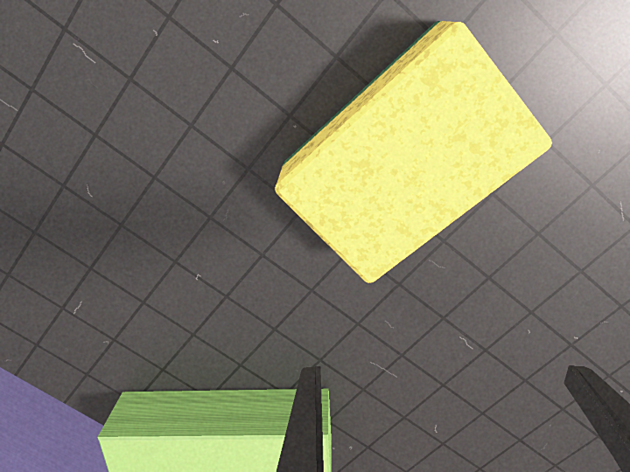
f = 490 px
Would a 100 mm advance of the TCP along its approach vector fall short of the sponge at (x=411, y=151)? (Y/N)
N

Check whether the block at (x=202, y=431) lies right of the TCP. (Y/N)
N

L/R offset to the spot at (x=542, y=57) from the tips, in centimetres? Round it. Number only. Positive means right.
6

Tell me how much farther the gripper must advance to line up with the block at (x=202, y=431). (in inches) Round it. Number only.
4

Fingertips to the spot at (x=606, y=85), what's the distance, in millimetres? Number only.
158

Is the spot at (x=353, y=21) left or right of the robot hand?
left

